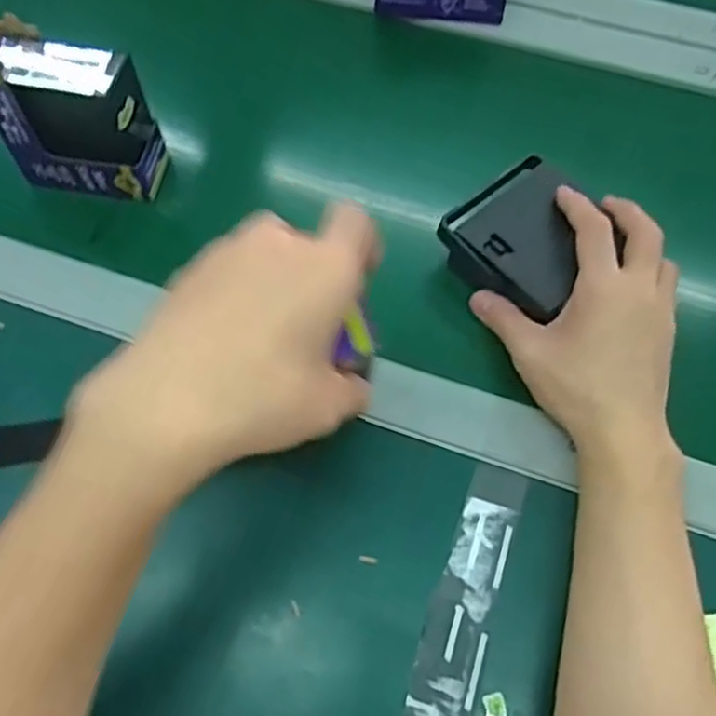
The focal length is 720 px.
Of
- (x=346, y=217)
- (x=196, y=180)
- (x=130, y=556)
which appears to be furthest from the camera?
(x=196, y=180)

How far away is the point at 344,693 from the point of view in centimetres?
43.4

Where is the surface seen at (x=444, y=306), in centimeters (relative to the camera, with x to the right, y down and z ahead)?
(5.9, -3.5, 49.0)

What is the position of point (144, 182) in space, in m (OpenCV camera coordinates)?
(-0.150, -0.124, 0.502)

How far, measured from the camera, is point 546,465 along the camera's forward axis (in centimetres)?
41.6

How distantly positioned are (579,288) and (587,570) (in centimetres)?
15.7

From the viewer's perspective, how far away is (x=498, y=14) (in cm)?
57.4

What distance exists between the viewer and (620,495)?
14.18 inches

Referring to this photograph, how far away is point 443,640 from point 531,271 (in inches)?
8.66

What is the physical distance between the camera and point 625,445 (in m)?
0.370

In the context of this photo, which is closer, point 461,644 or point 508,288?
point 461,644

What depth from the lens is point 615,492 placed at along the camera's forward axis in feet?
1.189

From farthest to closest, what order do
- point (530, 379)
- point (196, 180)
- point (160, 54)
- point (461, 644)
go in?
point (196, 180) > point (160, 54) > point (530, 379) > point (461, 644)

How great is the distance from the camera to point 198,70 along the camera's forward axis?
46.47 inches

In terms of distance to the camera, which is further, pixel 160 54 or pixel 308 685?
pixel 160 54

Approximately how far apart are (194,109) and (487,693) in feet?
3.602

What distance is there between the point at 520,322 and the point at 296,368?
0.679ft

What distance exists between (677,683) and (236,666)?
0.249 metres

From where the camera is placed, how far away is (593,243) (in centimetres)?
42.2

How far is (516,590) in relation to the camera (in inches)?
15.42

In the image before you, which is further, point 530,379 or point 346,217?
point 530,379

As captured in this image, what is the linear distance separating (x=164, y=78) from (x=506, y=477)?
3.330 feet

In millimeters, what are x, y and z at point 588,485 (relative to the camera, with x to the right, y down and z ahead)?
(122, 68, 382)
